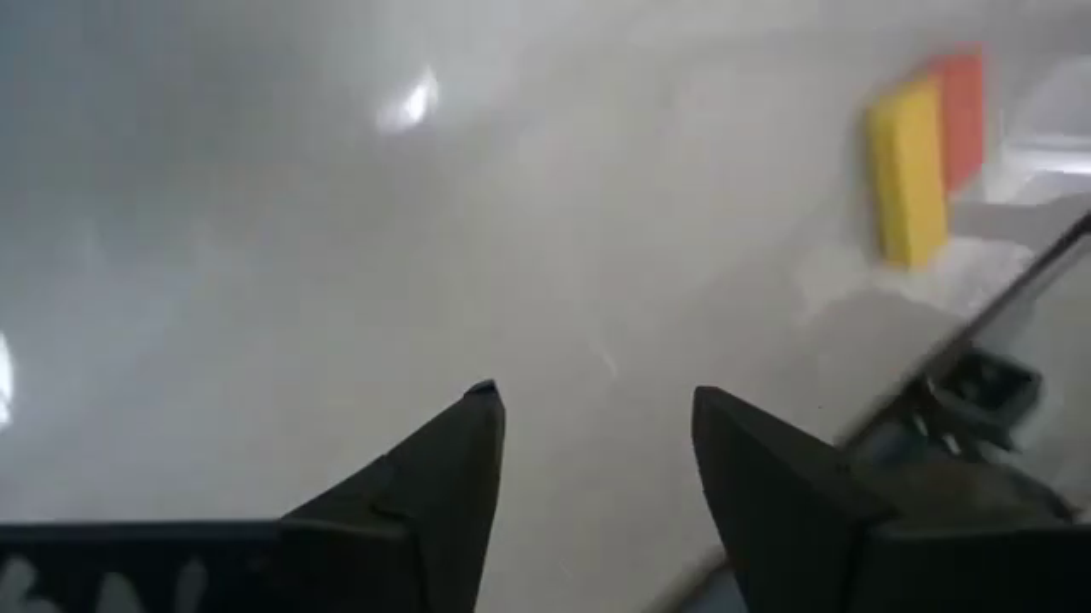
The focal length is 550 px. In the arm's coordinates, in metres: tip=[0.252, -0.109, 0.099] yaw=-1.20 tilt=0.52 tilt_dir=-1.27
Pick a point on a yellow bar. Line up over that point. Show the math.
Yellow bar: pixel (904, 176)
Where the gripper would land: (430, 268)
Offset right in the picture ≈ 0.238 m
Offset up in the picture ≈ 0.018 m
Picture right, in the arm's axes = (cos(yaw), sin(yaw)) = (cos(-1.20), sin(-1.20)) = (0.362, -0.932)
Picture up, in the arm's axes = (-sin(yaw), cos(yaw)) = (0.932, 0.362)
Move = offset right · picture right + offset up · picture up = 0.238 · (0.362, -0.932) + 0.018 · (0.932, 0.362) = (0.103, -0.215) m
New position = tip + move = (0.252, -0.109) + (0.103, -0.215) = (0.355, -0.324) m
Length of the move = √(0.103² + (-0.215)²) = 0.238 m
Lined up already (within 0.02 m)? 0.238 ≥ 0.02, so no
